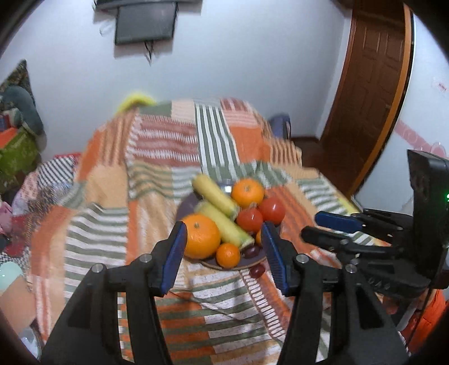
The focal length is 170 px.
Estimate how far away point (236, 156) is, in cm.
48.0
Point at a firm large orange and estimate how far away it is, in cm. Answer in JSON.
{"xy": [203, 233], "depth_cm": 22.5}
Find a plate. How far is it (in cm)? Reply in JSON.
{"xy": [186, 208], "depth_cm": 31.4}
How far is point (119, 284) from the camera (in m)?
0.057
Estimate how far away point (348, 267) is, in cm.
5.9
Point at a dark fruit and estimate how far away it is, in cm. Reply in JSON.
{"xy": [256, 271], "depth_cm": 23.2}
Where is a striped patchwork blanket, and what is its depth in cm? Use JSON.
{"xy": [103, 204], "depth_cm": 29.7}
